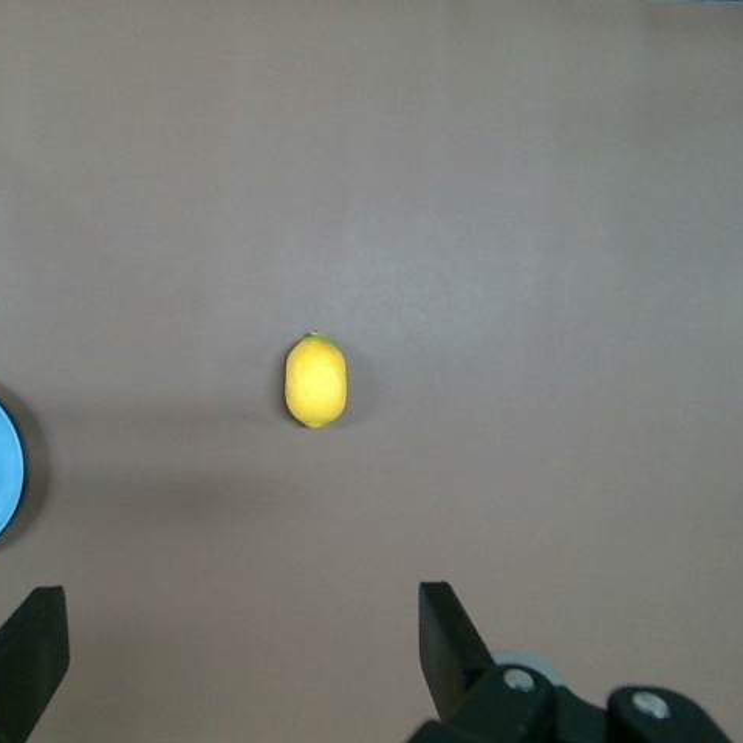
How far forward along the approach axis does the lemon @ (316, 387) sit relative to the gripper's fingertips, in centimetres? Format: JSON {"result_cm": 39.4}
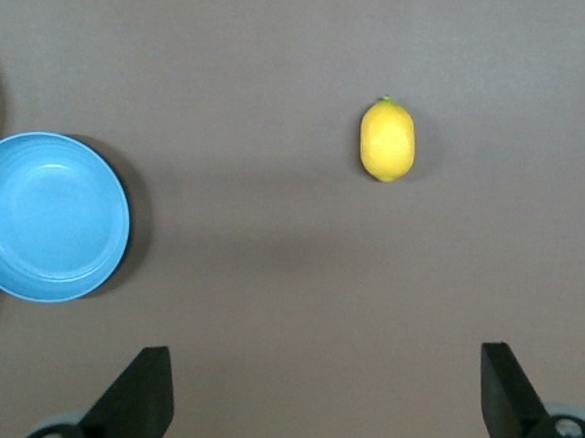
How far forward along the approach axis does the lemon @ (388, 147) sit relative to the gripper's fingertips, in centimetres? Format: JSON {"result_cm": 39.0}
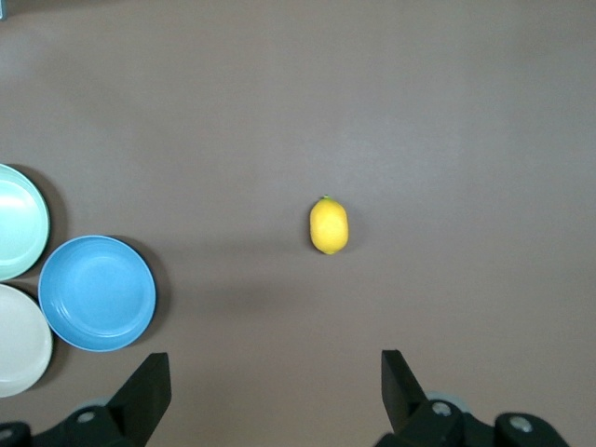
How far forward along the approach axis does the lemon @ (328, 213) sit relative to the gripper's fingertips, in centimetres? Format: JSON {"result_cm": 39.0}
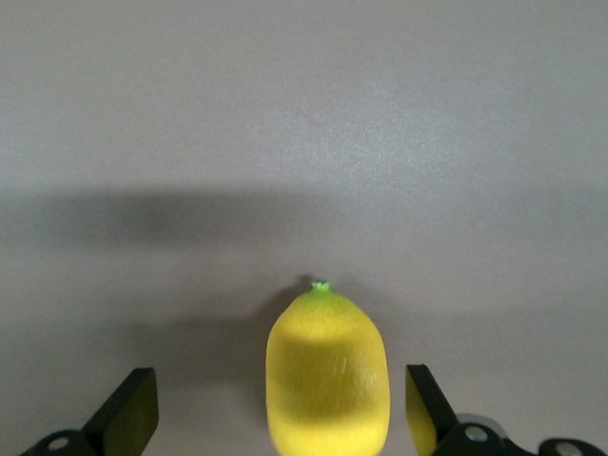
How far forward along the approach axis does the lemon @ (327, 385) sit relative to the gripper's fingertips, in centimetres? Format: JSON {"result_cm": 1.4}
